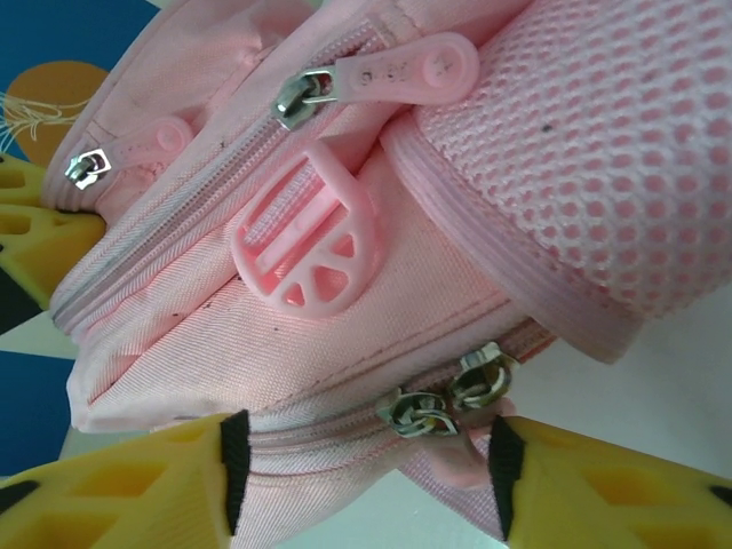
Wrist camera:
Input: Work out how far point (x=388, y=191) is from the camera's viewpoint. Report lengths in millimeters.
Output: 108 mm
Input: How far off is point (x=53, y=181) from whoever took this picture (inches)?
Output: 6.2 in
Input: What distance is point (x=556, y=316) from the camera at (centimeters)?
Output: 8.5 cm
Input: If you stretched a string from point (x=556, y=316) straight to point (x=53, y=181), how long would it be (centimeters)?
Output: 17.0 cm
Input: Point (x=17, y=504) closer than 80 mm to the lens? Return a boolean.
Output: true
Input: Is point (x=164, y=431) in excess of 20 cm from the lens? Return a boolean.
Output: false
